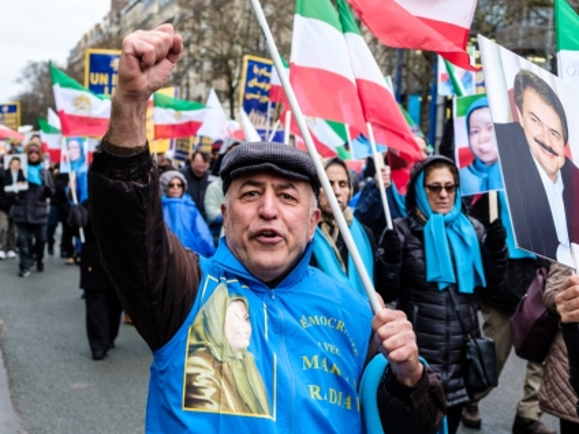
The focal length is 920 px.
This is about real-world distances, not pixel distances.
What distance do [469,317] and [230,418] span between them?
120 inches

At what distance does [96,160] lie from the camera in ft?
6.92

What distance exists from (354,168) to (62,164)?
4.40 m

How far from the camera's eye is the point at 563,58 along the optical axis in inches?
124

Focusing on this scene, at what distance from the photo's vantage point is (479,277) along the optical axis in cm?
524

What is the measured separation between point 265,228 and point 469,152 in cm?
501

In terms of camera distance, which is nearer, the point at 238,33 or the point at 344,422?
the point at 344,422

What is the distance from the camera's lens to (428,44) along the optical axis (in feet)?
10.7

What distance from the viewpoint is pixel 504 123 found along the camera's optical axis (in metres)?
2.56

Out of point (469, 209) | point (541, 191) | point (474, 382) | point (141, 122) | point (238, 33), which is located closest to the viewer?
point (141, 122)

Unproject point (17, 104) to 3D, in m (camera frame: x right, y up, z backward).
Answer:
(-9.16, 3.79, -30.89)

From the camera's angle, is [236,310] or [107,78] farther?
[107,78]

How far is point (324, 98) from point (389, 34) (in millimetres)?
2173

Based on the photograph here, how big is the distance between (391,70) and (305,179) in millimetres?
29336

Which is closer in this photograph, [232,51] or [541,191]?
[541,191]

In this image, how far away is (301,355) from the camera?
2294mm

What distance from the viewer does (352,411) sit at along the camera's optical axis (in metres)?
2.35

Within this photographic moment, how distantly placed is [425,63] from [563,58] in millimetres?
25230

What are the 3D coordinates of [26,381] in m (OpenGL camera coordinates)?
(-2.18, -1.37, -7.59)

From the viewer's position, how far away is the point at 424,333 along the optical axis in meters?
4.95

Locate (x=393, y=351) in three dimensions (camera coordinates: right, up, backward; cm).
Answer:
(24, -31, -216)

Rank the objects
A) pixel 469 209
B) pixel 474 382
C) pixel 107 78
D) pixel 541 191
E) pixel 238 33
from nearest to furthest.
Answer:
pixel 541 191
pixel 474 382
pixel 469 209
pixel 107 78
pixel 238 33

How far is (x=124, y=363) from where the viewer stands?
330 inches
